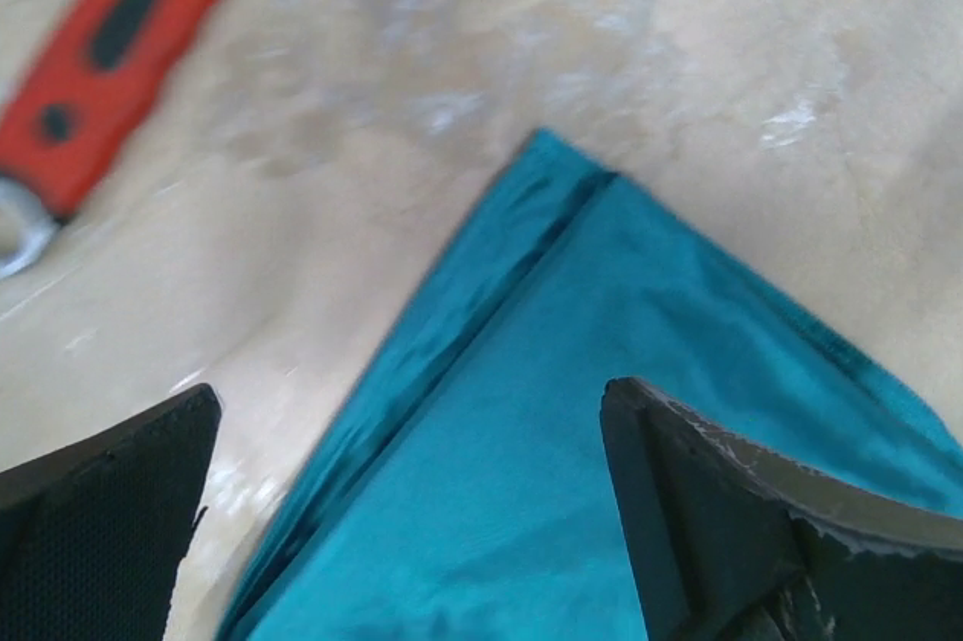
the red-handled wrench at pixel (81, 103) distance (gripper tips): 143 millimetres.
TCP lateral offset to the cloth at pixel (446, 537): Right 5 millimetres.
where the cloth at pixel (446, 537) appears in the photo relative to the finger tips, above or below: Below.
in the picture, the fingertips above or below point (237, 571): Above.
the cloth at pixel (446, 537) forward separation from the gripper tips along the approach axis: 15 millimetres.
